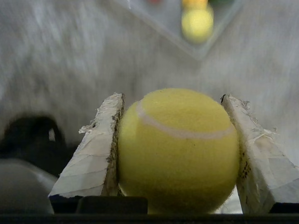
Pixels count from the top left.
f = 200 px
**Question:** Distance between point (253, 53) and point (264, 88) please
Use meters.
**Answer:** 0.092 m

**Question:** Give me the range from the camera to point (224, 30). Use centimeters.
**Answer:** 43.8 cm

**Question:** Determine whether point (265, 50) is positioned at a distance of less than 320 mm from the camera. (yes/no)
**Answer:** no

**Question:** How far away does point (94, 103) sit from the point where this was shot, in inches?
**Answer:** 20.5 in

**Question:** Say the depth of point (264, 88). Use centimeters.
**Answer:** 47.3 cm

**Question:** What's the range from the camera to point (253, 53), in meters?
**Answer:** 0.449 m

